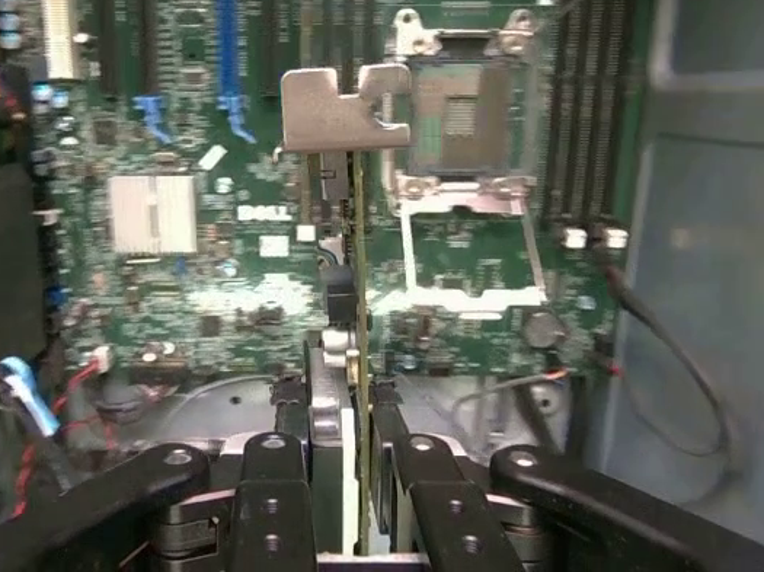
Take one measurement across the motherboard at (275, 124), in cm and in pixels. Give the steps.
Physical span ~ 30.8 cm
Edge pixels: (34, 124), (636, 124)
Apparent span = 636 - 34 = 602 px
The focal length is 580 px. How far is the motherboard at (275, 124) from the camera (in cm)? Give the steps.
Depth = focal length * physical span / apparent span = 580 * 30.8 / 602 = 29.7 cm
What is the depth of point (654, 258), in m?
0.281
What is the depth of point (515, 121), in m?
0.289
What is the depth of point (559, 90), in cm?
28.6
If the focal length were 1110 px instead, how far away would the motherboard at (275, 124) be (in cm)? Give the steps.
Depth = focal length * physical span / apparent span = 1110 * 30.8 / 602 = 56.8 cm
